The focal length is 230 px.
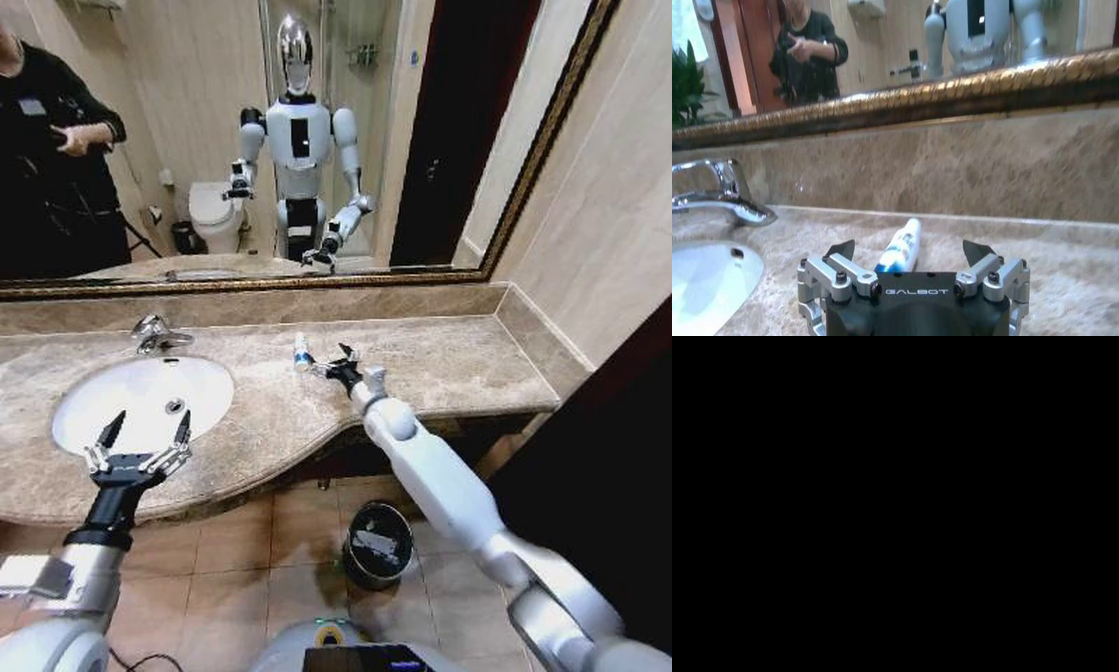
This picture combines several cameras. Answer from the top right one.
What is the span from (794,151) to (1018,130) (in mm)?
458

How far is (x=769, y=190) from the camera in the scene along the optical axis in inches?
22.92

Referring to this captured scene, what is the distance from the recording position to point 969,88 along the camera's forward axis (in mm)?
343

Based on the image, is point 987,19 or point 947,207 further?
point 987,19

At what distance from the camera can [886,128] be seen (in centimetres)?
42.3

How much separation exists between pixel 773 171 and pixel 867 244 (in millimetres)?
335

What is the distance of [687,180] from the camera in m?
0.457

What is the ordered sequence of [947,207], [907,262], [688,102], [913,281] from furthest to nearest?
[688,102] > [947,207] > [907,262] > [913,281]

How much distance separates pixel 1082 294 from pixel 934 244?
0.176 metres

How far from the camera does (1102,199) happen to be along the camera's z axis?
31.4 cm

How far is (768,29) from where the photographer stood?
1.976 meters

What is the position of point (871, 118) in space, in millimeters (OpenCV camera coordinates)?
(-49, -77, 426)

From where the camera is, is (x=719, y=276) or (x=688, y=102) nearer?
(x=719, y=276)

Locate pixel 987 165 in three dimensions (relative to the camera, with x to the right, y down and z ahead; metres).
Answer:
(0.145, -0.009, 0.366)

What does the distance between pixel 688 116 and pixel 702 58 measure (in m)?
0.388

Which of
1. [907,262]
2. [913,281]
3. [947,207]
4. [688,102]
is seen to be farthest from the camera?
[688,102]

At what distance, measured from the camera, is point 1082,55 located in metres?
0.288

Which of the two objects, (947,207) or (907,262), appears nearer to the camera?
(907,262)

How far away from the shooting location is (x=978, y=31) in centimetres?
100.8

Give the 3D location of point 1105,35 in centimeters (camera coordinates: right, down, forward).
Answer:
(112.8, -56.0, 122.9)

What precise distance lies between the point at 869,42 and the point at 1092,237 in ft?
8.399

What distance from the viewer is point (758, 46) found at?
2.072 m

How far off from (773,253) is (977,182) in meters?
0.362
